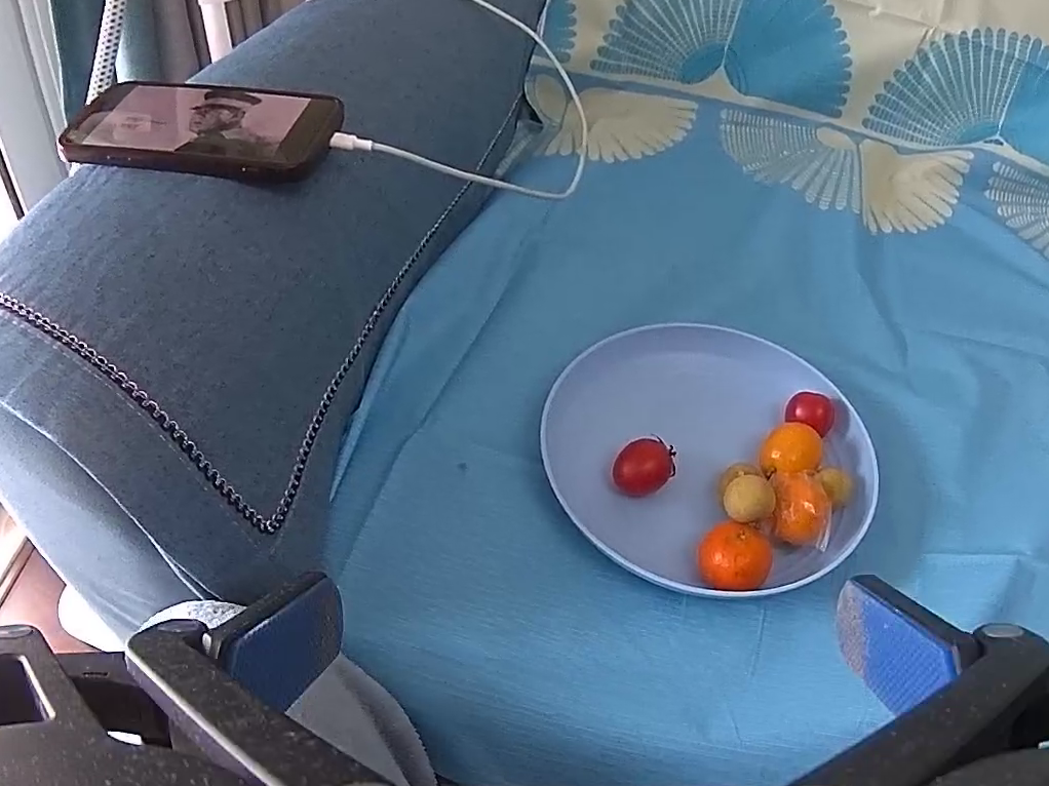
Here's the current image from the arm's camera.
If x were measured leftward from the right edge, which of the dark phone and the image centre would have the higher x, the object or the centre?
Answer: The object.
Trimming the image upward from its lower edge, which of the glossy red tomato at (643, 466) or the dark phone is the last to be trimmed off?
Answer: The dark phone.
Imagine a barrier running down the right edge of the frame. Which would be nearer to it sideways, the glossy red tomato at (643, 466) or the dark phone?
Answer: The glossy red tomato.
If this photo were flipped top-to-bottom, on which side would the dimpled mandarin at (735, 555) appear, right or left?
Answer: Right.
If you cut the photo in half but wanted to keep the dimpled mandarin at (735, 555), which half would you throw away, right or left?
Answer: Left.
